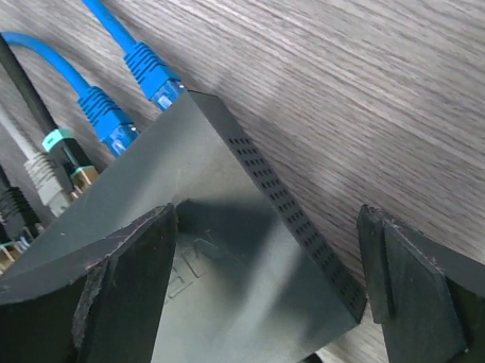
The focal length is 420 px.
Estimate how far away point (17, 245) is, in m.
0.19
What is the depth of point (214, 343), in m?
0.15
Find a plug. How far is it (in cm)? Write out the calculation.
Location: (159, 82)
Edges: (140, 87), (165, 62)
Apparent size = sqrt((165 - 140)^2 + (87 - 62)^2) = 35 px
Physical size ≈ 1.4 cm
Distance from the camera = focal length * physical size / apparent size = 420 * 1.4 / 35 = 16.8 cm
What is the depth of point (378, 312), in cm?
12.8
